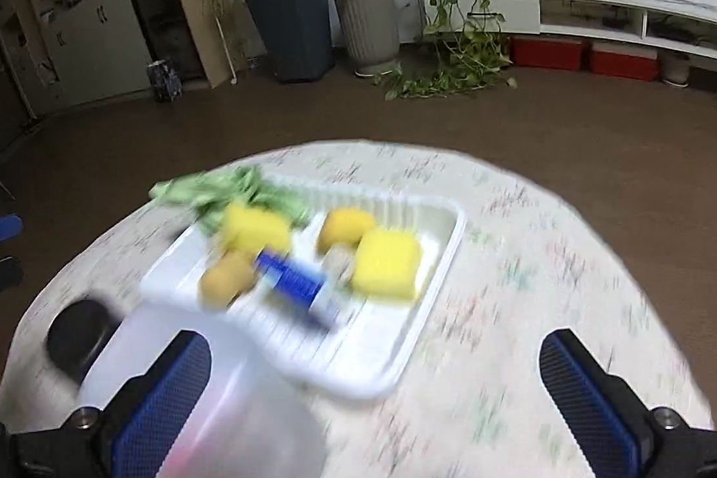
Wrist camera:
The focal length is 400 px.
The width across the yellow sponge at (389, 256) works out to 0.05 m.
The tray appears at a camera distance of 0.29 m.
